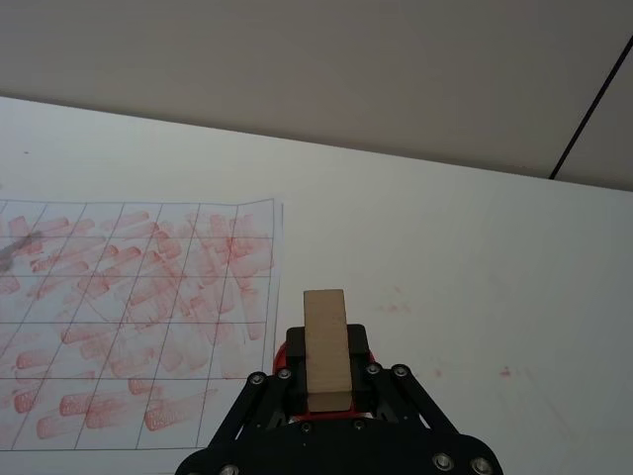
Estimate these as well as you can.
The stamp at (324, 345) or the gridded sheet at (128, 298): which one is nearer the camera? the stamp
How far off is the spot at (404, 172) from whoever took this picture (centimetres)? 35.8 centimetres
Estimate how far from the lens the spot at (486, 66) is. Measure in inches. 12.0 inches
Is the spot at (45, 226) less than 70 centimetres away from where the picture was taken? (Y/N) Y
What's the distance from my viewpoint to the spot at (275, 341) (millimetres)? 258 millimetres
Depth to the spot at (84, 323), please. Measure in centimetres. 26.1 centimetres
